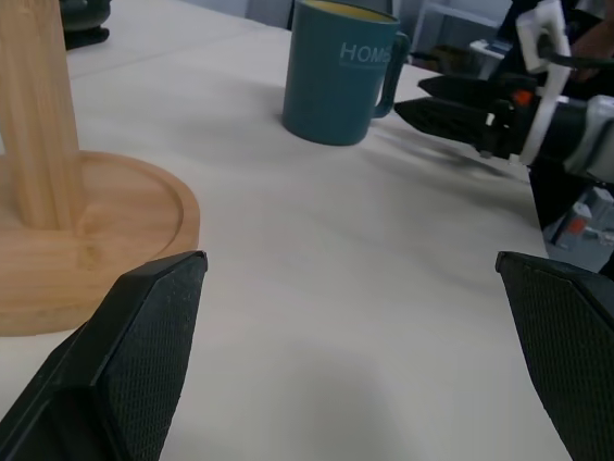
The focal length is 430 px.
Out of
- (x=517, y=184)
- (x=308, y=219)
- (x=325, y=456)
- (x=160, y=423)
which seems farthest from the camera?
(x=517, y=184)

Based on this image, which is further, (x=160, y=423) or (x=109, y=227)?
(x=109, y=227)

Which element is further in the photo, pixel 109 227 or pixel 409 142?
pixel 409 142

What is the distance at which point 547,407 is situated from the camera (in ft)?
0.26

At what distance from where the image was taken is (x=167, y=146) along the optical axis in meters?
0.29

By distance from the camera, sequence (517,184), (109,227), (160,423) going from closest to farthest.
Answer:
(160,423) < (109,227) < (517,184)

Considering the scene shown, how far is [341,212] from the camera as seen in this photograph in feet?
0.88

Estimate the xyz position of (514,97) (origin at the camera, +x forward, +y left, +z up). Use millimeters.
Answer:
(325, -159, 102)

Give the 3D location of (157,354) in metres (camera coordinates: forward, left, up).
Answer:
(0.073, 0.025, -0.021)

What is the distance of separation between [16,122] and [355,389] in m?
0.16

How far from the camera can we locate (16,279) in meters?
0.16

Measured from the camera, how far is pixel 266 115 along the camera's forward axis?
0.38 metres

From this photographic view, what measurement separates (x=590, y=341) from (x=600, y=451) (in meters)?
0.02

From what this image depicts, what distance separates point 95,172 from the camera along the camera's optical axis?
9.18 inches

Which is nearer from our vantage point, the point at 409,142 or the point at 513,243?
the point at 513,243

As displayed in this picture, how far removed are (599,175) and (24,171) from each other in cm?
35.4

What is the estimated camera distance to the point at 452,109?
0.33 metres

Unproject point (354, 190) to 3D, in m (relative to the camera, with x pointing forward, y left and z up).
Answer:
(0.295, -0.033, 0.027)

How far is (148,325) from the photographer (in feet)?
0.23

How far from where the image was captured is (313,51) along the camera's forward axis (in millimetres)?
314

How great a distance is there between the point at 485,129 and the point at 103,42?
401 millimetres

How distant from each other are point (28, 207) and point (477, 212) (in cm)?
27.0

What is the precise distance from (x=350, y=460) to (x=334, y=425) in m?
0.01
